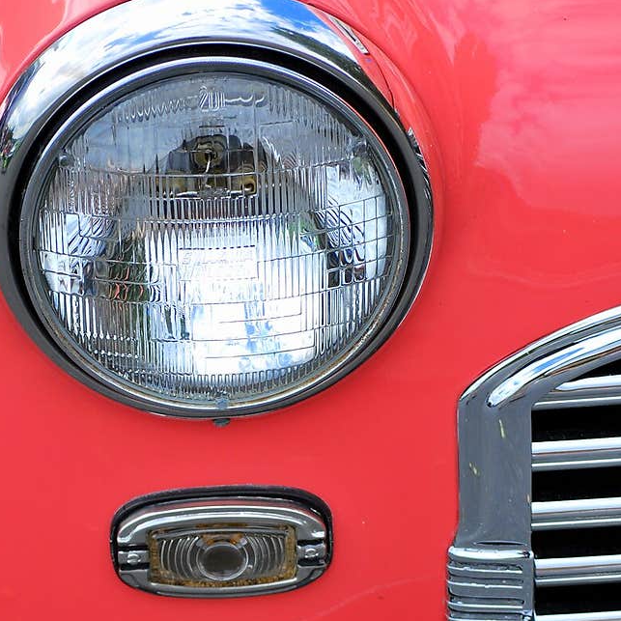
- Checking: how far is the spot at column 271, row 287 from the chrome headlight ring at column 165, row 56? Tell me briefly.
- 11.4cm
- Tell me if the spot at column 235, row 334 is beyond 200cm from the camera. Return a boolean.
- false
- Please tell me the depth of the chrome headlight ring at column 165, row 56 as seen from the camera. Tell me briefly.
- Maybe 88.4cm.
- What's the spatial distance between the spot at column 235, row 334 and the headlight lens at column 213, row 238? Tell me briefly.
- Around 4.6cm.
